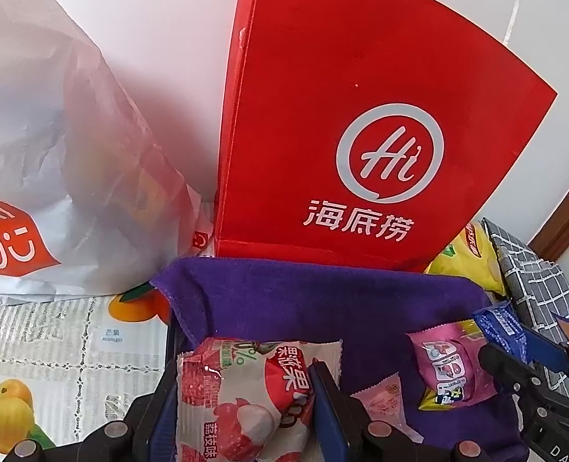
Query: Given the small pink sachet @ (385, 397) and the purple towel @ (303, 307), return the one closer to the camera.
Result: the small pink sachet
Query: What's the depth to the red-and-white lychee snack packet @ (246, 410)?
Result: approx. 3.4 in
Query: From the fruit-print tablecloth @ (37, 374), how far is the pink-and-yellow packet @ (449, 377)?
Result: approx. 13.5 in
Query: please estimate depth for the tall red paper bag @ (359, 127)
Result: approx. 7.7 in
